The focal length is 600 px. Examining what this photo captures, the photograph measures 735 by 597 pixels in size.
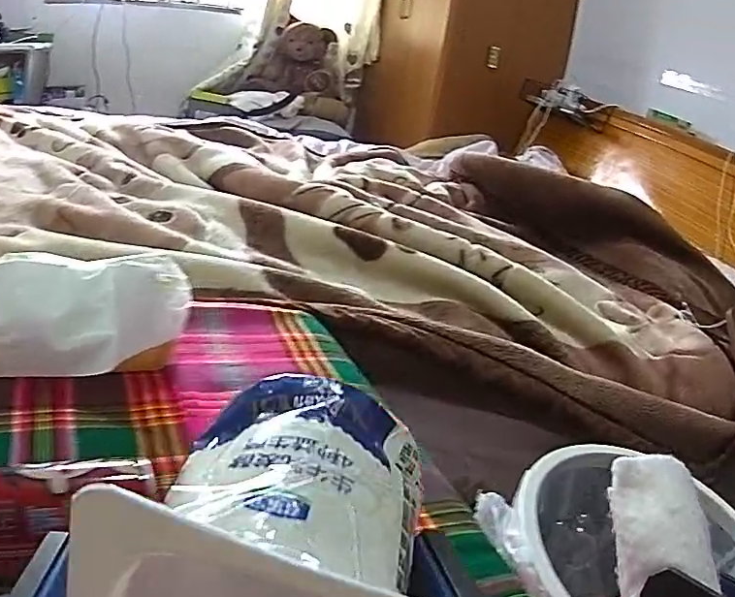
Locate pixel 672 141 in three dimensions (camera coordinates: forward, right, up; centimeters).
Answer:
(160.6, 93.7, 49.6)

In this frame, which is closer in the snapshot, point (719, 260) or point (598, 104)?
point (719, 260)

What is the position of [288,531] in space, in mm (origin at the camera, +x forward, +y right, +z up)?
(84, -11, -35)

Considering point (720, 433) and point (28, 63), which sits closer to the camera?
point (720, 433)

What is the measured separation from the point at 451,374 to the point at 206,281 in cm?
28.4

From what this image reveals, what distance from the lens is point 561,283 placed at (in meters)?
0.982

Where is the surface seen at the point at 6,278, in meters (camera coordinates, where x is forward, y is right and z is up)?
(0.339, -0.232, 0.019)

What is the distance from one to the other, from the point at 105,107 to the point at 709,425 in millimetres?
2535

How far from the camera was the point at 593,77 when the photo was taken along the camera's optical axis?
6.735 feet

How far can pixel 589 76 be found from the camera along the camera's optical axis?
2075 millimetres

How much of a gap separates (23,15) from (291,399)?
276.7 cm

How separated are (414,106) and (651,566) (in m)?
2.251

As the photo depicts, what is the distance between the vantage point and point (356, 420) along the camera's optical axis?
113 millimetres

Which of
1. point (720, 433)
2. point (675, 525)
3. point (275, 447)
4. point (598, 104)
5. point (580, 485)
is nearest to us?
point (275, 447)

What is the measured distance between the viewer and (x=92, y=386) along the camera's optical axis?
0.357 m

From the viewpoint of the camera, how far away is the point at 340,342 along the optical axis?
58.6 cm

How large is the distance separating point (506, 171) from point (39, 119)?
114.6 cm

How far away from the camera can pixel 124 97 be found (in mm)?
2421

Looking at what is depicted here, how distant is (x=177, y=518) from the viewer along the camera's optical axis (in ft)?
0.239

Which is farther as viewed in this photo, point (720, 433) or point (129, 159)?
point (129, 159)

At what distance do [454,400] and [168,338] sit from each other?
1.153 ft

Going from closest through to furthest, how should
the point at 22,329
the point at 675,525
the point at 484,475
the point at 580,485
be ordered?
the point at 675,525, the point at 22,329, the point at 580,485, the point at 484,475

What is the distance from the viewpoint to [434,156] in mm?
2089
